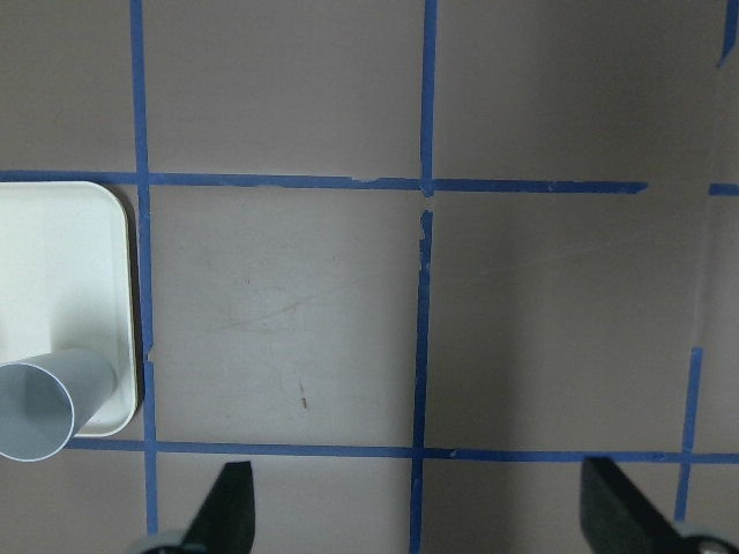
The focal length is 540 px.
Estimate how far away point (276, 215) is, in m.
0.46
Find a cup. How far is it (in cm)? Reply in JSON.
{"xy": [39, 404], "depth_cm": 45.1}
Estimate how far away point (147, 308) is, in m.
0.47
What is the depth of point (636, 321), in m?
0.47
